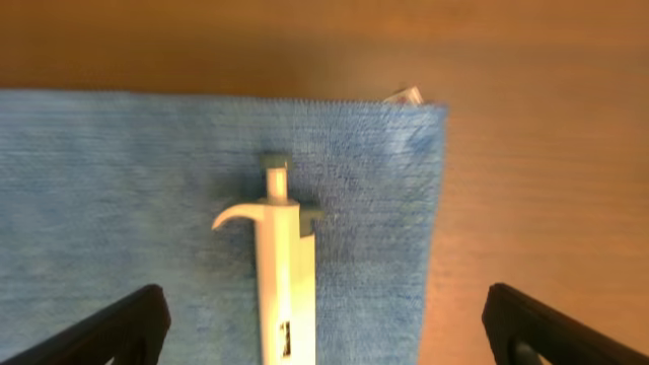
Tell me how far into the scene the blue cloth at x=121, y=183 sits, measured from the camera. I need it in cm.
Around 17.3 centimetres.
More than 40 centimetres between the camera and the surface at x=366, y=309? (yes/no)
No
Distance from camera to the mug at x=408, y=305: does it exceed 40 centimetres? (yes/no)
I'd need a view that shows the mug, and this one doesn't.
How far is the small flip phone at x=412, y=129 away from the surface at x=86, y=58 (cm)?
This image doesn't seem to have a small flip phone in it.
